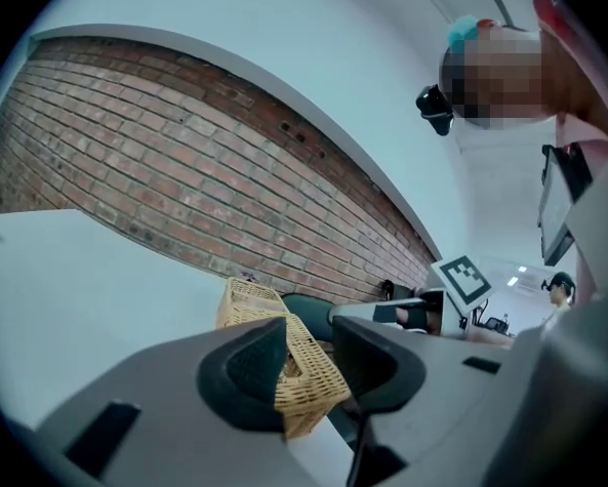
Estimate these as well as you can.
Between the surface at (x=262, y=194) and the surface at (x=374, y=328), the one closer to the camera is the surface at (x=374, y=328).
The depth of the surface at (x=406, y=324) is 5 inches.
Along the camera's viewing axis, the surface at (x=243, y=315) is 9 inches out.
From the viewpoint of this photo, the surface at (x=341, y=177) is 26 inches away.
